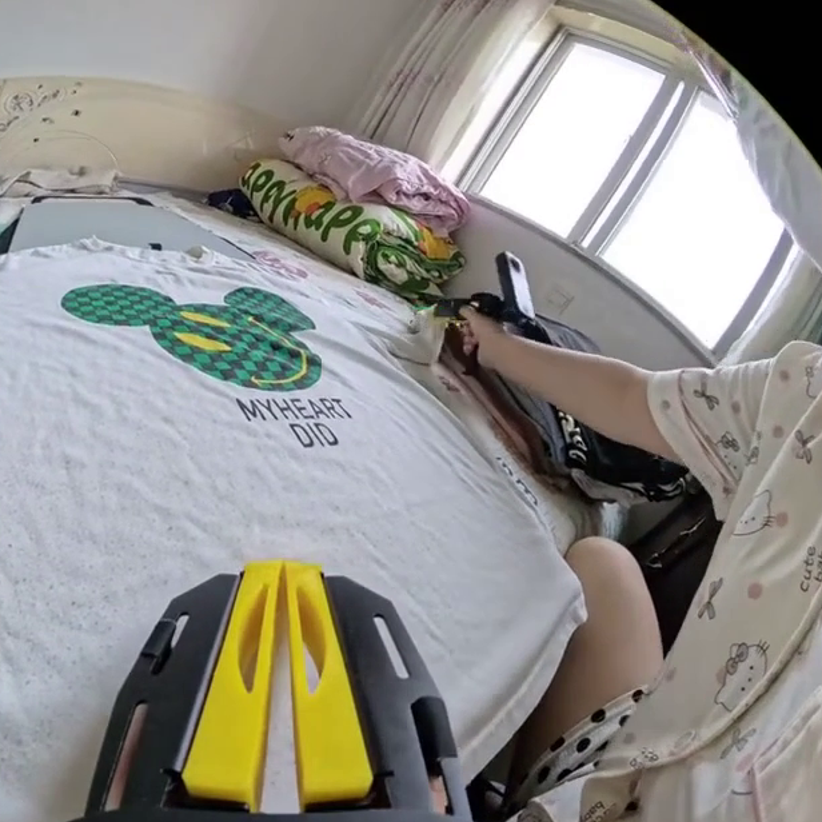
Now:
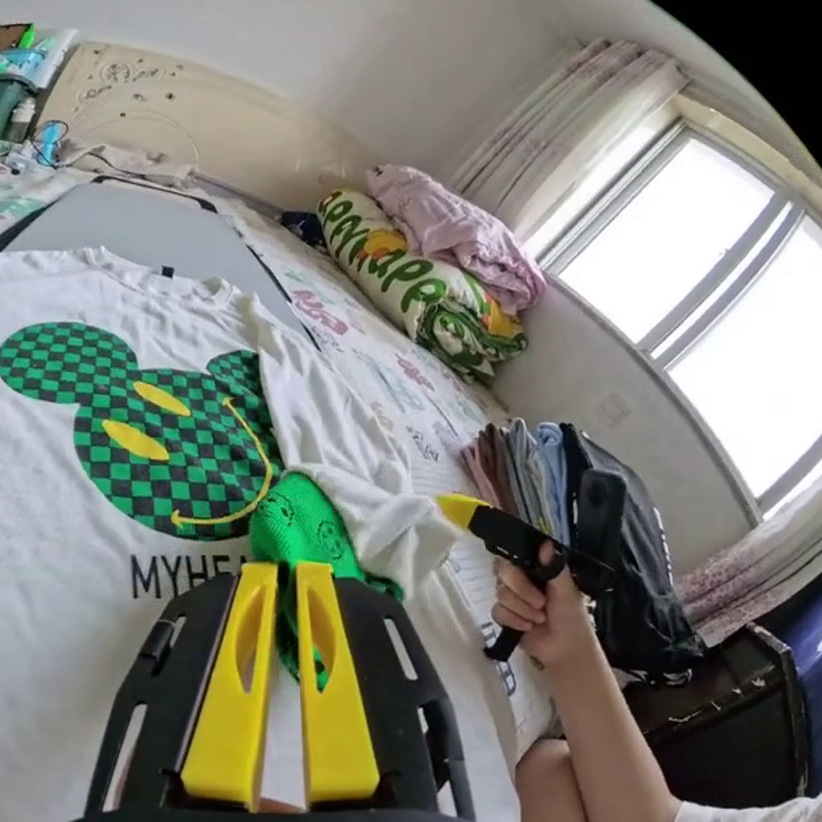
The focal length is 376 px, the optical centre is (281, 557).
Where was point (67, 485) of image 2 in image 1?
[169, 366]
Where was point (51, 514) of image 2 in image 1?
[166, 381]
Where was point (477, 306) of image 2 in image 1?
[411, 235]
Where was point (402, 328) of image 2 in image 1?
[349, 270]
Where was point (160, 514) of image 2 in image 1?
[242, 378]
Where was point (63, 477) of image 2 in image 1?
[163, 362]
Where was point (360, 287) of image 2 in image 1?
[300, 243]
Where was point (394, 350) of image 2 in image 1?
[350, 286]
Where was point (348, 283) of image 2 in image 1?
[288, 242]
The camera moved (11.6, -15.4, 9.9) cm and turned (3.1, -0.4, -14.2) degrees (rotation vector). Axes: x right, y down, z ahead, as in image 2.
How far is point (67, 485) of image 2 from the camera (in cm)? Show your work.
Same point in image 1: (169, 366)
Lens distortion: too large to triangulate
Depth ≈ 29.2 cm
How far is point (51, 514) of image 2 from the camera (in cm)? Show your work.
Same point in image 1: (166, 381)
Lens distortion: too large to triangulate
Depth ≈ 27.3 cm
